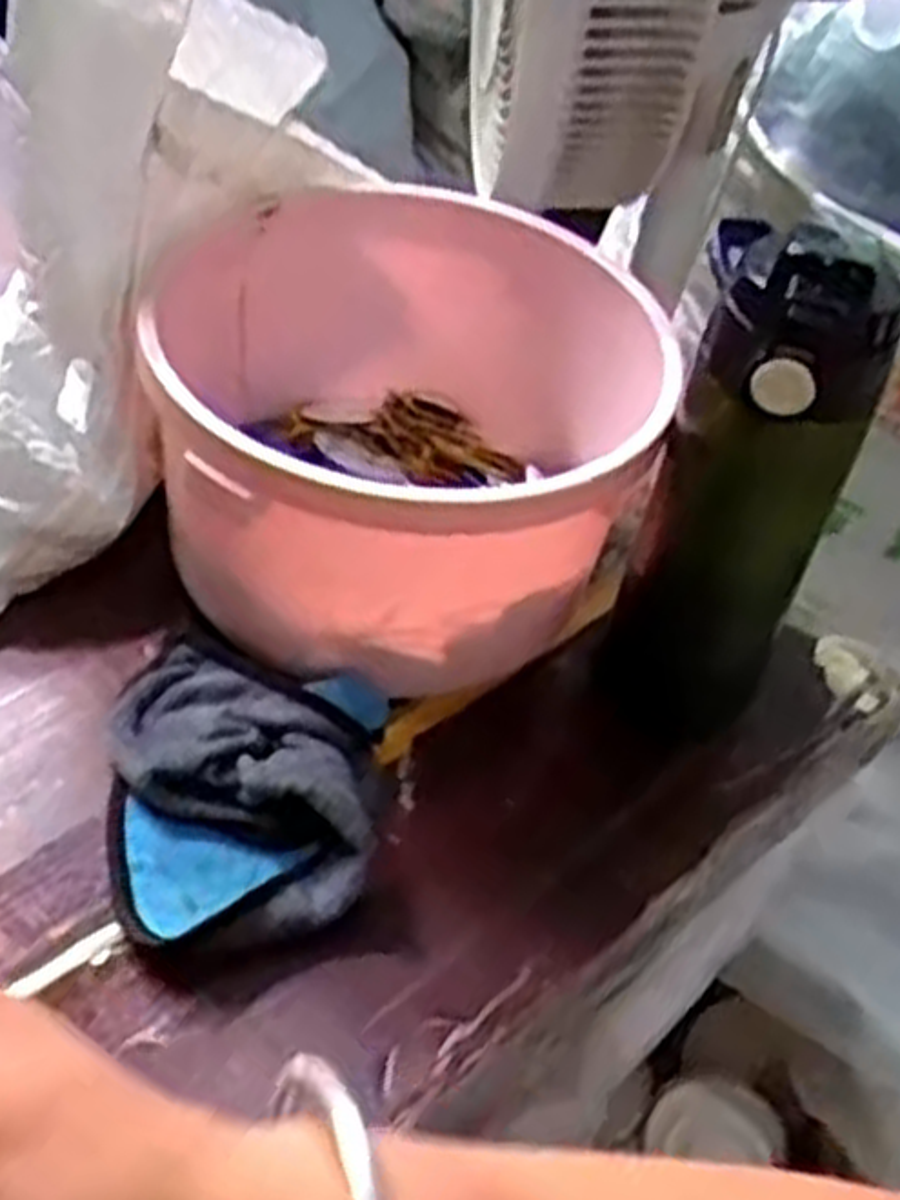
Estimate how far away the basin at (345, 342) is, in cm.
63.5
